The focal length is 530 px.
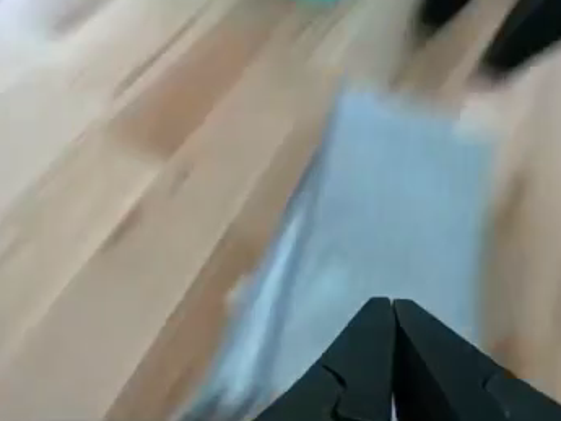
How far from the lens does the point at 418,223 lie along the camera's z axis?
0.29 meters

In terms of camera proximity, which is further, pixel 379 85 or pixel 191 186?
pixel 379 85

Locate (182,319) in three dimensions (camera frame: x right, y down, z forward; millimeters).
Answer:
(-42, 48, 238)

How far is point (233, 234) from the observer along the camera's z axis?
0.27 m

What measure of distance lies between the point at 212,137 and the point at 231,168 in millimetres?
23

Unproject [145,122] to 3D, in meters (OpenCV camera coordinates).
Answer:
(-0.071, -0.047, 0.295)

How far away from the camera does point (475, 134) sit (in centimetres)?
33.9

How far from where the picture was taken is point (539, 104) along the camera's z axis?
37.0 centimetres

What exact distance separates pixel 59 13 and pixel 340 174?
0.616 feet

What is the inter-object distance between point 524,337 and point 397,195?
10.4 cm

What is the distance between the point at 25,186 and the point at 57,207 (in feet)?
0.06

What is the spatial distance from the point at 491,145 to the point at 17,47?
285 mm

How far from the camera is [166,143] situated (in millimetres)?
289

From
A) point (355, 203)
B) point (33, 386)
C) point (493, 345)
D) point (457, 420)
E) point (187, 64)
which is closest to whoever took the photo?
point (457, 420)

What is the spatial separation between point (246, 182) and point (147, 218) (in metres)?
0.05

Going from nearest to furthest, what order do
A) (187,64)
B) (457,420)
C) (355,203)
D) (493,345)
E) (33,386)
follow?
(457,420)
(33,386)
(493,345)
(355,203)
(187,64)

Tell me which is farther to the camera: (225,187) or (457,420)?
(225,187)

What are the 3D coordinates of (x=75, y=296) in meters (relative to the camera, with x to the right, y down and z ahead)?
(-0.086, 0.037, 0.236)

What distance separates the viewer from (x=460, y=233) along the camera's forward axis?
0.955 ft

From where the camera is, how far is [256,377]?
0.23m

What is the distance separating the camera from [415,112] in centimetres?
33.9

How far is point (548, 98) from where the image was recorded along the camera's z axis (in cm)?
37.7
